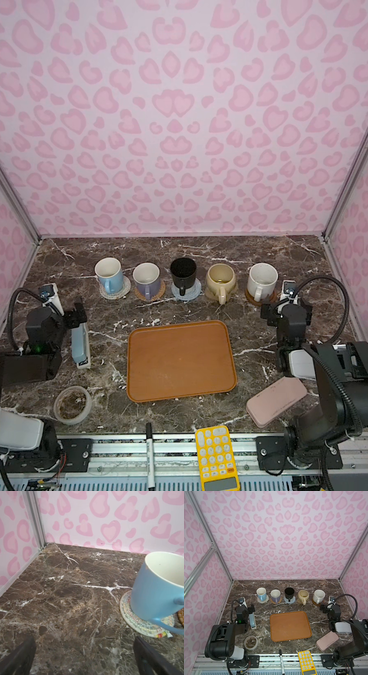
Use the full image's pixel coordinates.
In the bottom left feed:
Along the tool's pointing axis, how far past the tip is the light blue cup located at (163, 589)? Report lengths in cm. 6
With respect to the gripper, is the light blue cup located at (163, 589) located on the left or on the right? right
